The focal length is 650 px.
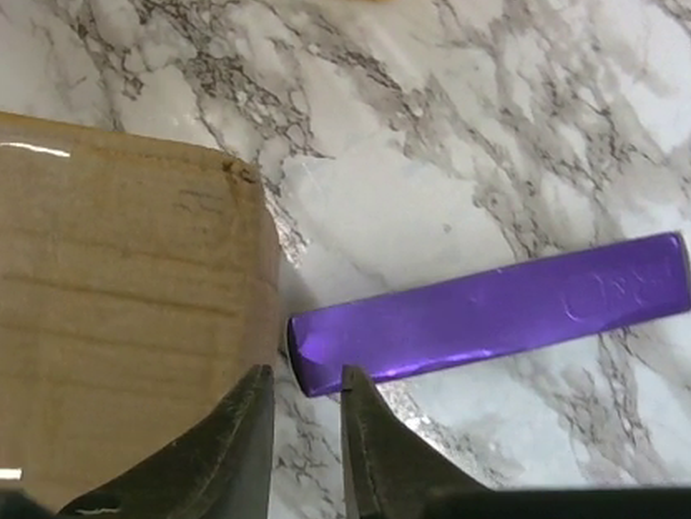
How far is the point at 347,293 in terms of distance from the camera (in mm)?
346

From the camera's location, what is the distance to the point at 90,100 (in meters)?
0.350

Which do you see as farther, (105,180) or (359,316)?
(359,316)

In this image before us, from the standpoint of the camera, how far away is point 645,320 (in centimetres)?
30.3

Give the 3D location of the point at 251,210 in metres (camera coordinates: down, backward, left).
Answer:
(-0.013, -0.172, 0.025)

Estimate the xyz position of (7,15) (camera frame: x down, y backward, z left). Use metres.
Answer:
(-0.131, -0.353, 0.183)

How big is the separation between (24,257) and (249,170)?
6.2 centimetres

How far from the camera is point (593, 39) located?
1.203 feet

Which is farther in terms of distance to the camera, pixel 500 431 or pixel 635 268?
pixel 500 431

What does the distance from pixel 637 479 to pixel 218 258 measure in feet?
0.929

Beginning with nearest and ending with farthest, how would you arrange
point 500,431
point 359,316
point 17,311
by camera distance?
1. point 17,311
2. point 359,316
3. point 500,431

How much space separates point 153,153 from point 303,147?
18.8 cm

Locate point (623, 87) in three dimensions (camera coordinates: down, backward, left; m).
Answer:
(-0.094, -0.365, -0.153)

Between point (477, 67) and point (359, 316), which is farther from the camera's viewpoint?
point (477, 67)

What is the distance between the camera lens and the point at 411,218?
352 millimetres

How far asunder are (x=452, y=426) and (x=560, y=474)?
0.063m

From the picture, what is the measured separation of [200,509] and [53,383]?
0.104 m

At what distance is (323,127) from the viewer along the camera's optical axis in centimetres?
35.4

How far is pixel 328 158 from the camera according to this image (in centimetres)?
35.3

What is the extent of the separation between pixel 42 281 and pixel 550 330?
221mm

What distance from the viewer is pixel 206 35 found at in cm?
35.6

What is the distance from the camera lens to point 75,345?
0.164m

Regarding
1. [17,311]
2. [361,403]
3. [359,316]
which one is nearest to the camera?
[361,403]
